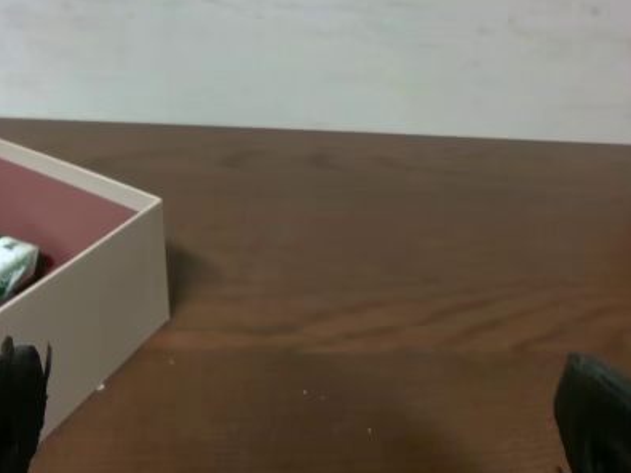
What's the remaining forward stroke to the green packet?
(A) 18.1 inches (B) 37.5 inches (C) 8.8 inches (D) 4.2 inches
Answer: (C) 8.8 inches
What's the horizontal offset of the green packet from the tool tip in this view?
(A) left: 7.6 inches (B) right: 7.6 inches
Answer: (A) left: 7.6 inches
